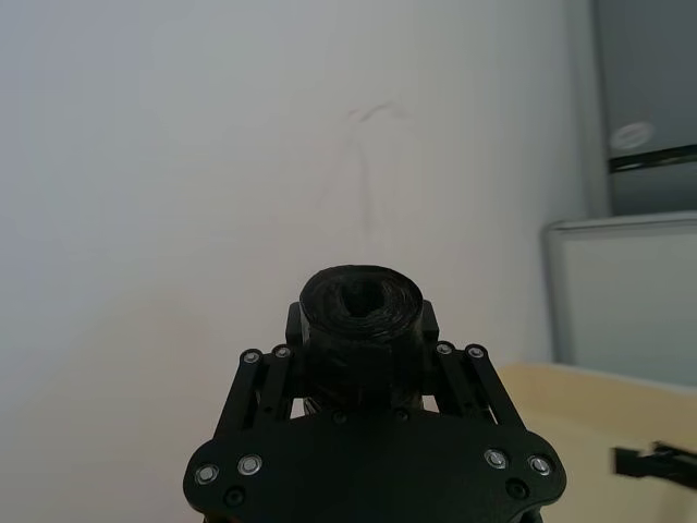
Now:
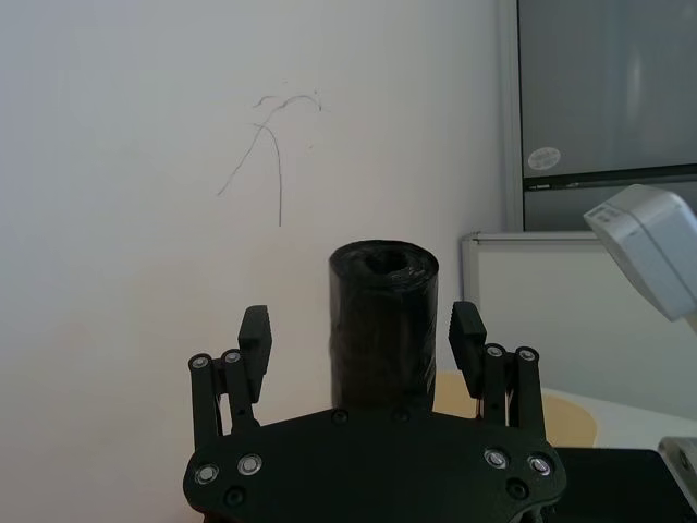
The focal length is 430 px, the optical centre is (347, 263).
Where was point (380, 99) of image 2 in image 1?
[456, 98]
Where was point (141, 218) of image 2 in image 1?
[251, 232]
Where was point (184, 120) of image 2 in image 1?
[282, 141]
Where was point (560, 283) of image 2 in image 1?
[657, 269]
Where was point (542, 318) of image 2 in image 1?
[639, 306]
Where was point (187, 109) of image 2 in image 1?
[284, 131]
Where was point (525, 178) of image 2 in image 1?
[611, 158]
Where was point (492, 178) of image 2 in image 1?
[574, 163]
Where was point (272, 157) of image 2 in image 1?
[359, 166]
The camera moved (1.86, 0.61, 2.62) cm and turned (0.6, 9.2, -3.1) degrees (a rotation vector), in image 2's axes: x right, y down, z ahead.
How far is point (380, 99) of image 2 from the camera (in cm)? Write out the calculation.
Match in image 1: (456, 98)
Lens distortion: small
With the camera's turn undone = (456, 98) rotated by (-0.6, -9.2, 3.1) degrees = (393, 112)
Disparity in x = 393 − 380 = 13 px
Pixels from centre = 393 − 347 = 46 px
Depth = (focal length × move right − pixels from centre × move ahead) / disparity = (430 × 1.86 − 46 × 2.62) / 13 = (799.8 − 120.52) / 13 = 679.28 / 13 = 52.3 cm
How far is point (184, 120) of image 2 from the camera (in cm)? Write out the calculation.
Match in image 1: (282, 141)
Lens distortion: small
With the camera's turn undone = (282, 141) rotated by (-0.6, -9.2, 3.1) degrees = (216, 136)
Disparity in x = 216 − 184 = 32 px
Pixels from centre = 216 − 347 = -131 px
Depth = (focal length × move right − pixels from centre × move ahead) / disparity = (430 × 1.86 − (-131) × 2.62) / 32 = (799.8 − (-343.22)) / 32 = 1143.02 / 32 = 35.7 cm
